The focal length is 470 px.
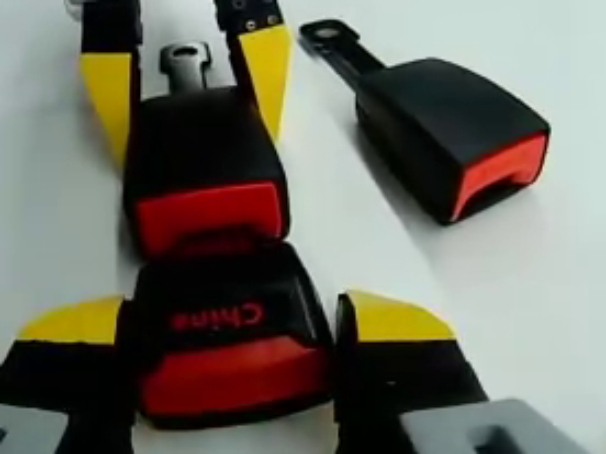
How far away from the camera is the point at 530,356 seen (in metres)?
0.138

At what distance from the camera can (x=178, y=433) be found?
124 millimetres

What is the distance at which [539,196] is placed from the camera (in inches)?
7.18

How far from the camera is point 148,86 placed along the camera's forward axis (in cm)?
23.7

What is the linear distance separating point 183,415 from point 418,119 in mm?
128

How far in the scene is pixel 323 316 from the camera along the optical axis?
12.2 centimetres

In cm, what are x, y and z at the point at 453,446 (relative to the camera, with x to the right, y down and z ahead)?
(2.5, 3.7, 6.7)

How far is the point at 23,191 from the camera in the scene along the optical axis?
18.3cm

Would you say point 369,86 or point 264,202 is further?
point 369,86

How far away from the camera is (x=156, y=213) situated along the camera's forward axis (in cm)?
14.1

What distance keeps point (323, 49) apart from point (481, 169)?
0.450 feet

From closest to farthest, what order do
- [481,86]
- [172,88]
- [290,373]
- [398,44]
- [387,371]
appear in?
[387,371]
[290,373]
[481,86]
[172,88]
[398,44]

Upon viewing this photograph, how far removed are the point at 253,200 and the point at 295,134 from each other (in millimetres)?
75

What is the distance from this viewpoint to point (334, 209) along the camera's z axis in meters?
0.182

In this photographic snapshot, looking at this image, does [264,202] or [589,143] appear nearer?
[264,202]

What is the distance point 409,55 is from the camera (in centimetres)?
25.6

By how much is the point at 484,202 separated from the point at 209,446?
0.417 ft

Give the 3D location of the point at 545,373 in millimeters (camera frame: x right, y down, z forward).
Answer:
(80, 53, 133)

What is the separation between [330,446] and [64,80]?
24.8 cm

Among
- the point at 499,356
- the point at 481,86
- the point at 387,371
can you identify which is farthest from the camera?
the point at 481,86

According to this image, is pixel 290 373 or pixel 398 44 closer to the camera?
pixel 290 373

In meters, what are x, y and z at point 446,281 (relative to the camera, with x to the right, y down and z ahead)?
(0.051, 0.021, 0.159)
